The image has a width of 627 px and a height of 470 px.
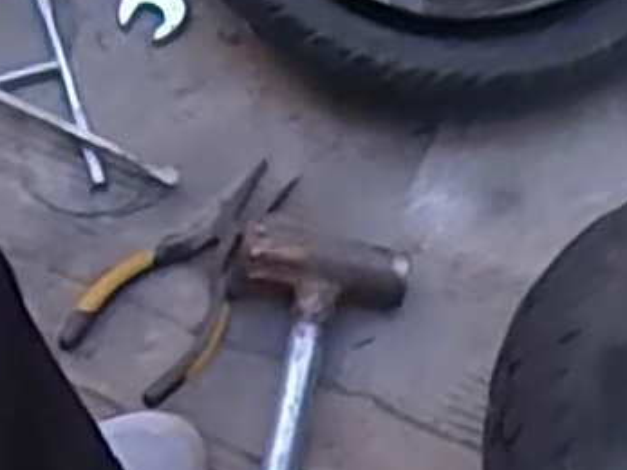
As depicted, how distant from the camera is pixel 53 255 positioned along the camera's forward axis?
87.8 centimetres

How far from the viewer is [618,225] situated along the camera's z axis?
709 millimetres

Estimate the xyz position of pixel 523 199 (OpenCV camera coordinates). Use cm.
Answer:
(13.6, -2.3, 88.8)

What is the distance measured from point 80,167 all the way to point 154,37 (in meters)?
0.105

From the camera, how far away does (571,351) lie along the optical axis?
2.063 ft

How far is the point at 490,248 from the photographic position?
0.881 meters

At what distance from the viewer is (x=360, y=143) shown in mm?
898

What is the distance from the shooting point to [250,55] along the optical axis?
892 millimetres

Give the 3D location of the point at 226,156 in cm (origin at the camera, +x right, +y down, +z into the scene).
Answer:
(-5.5, -5.0, 88.8)

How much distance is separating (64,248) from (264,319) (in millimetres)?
141

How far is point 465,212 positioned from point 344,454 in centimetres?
18.3

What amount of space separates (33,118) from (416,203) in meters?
0.251

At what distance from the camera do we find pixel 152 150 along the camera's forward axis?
892 mm

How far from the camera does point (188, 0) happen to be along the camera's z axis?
0.933 meters

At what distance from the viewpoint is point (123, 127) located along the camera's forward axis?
0.898m

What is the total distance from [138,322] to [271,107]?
0.544 feet

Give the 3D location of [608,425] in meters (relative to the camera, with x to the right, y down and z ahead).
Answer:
(0.131, 0.085, 0.601)

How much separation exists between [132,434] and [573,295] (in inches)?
10.58
